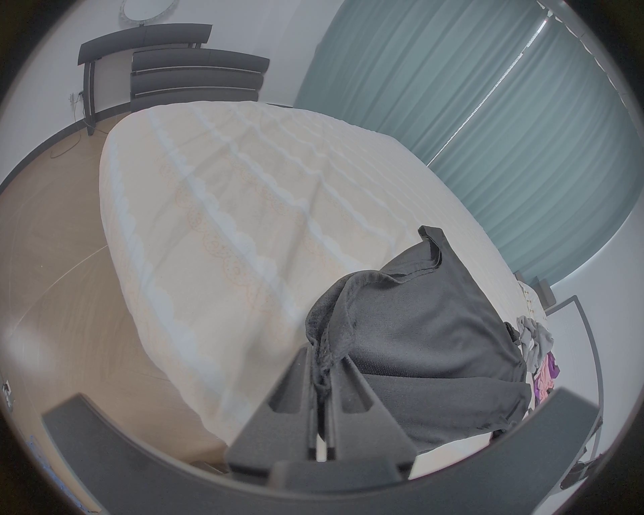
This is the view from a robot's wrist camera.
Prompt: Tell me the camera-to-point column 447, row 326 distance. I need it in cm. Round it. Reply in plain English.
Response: Seen from the camera, point column 447, row 326 lies at a depth of 19 cm.

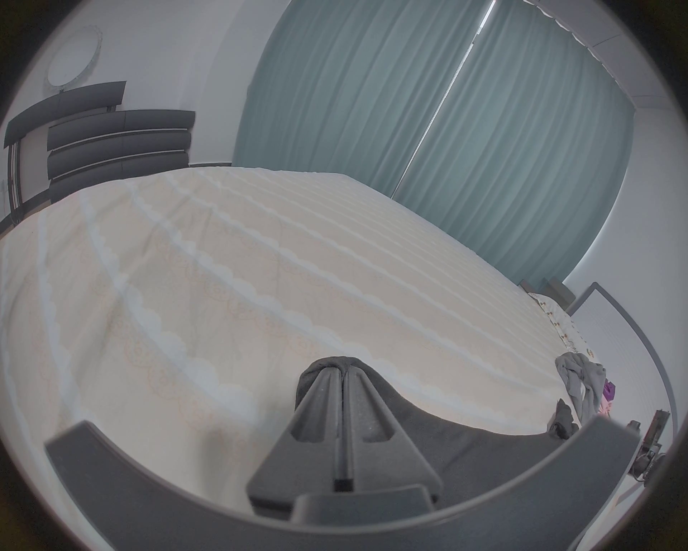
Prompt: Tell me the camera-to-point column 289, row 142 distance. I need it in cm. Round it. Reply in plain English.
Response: Seen from the camera, point column 289, row 142 lies at a depth of 134 cm.

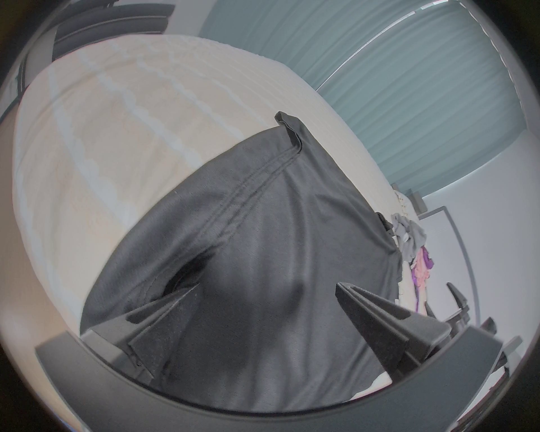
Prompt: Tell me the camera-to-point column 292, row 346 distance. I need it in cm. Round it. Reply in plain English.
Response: Seen from the camera, point column 292, row 346 lies at a depth of 10 cm.

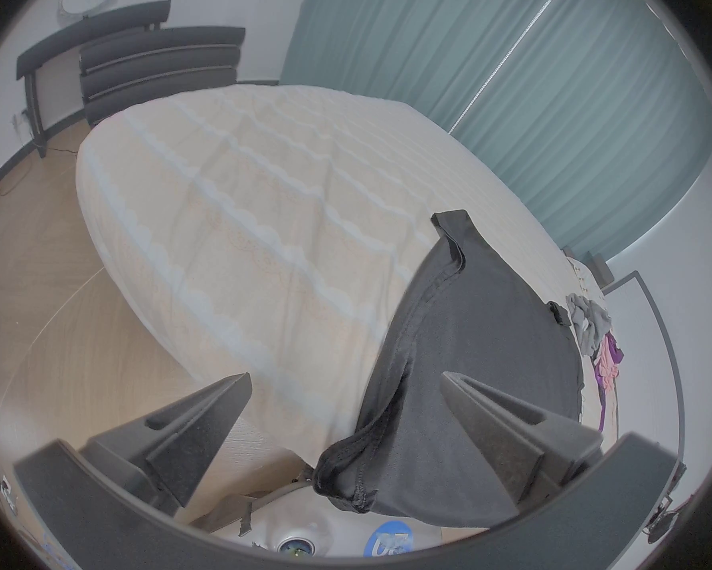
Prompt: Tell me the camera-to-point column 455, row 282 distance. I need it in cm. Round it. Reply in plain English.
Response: Seen from the camera, point column 455, row 282 lies at a depth of 24 cm.

